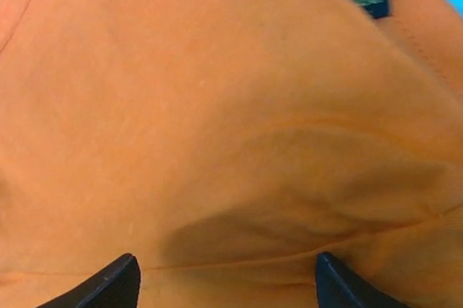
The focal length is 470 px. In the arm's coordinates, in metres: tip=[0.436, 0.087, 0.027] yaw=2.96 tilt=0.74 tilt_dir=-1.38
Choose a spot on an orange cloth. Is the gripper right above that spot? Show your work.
Orange cloth: at (95, 90)
Spot straight below the gripper: (236, 256)
Gap right in the image ~ -0.056 m
Gap up in the image ~ 0.057 m
Image right, in the arm's axes = (cos(yaw), sin(yaw)) = (cos(2.96), sin(2.96)) = (-0.984, 0.181)
Image up, in the arm's axes = (-sin(yaw), cos(yaw)) = (-0.181, -0.984)
Move = gap right * image right + gap up * image up = -0.056 * (-0.984, 0.181) + 0.057 * (-0.181, -0.984) = (0.045, -0.066) m
New position = tip + move = (0.436, 0.087) + (0.045, -0.066) = (0.481, 0.021) m
Length of the move = sqrt(0.045**2 + (-0.066)**2) = 0.080 m
Lined up (within 0.02 m)? 0.080 >= 0.02, so no
